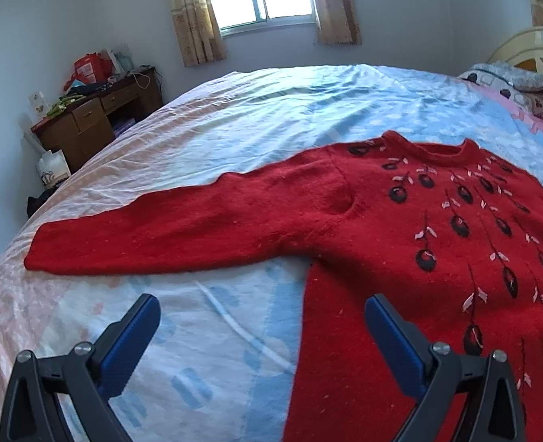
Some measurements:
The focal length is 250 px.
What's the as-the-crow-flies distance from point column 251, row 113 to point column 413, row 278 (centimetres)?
47.8 centimetres
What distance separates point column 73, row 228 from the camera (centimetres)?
26.0 centimetres
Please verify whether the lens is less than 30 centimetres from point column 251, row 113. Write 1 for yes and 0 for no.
0
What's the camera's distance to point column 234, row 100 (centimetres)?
61.6 centimetres
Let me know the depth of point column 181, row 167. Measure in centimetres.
35.7 centimetres
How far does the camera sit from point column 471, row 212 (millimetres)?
193 millimetres
